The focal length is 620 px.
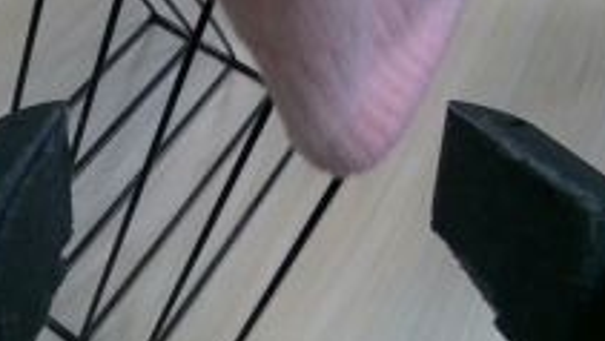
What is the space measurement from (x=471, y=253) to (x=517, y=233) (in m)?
0.013

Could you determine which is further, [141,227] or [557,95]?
[557,95]

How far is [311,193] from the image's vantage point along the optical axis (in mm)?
369

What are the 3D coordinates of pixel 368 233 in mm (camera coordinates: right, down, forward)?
(35, 34, 365)

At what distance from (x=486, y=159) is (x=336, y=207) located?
0.274 metres

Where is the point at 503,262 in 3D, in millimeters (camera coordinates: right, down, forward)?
(27, 12, 93)

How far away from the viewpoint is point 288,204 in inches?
14.23

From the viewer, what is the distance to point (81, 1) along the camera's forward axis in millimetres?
396

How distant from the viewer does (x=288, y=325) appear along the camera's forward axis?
0.332 metres

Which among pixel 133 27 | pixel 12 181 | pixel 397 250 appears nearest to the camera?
pixel 12 181

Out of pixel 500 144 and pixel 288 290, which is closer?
pixel 500 144

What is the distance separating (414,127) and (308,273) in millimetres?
121

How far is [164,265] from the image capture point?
0.330 metres

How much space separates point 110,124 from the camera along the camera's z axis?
360mm

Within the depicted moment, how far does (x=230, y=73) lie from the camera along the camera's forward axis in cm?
39.4

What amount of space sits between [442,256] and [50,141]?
0.310 m

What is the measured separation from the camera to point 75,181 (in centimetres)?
34.0

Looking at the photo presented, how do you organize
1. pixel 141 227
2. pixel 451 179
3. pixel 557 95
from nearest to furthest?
pixel 451 179, pixel 141 227, pixel 557 95

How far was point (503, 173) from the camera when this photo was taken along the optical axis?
0.091 metres

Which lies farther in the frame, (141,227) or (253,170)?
(253,170)

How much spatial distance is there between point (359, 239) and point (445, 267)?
0.160 feet

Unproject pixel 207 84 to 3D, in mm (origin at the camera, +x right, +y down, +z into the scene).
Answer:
(-60, -54, 387)

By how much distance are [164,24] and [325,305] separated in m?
0.203
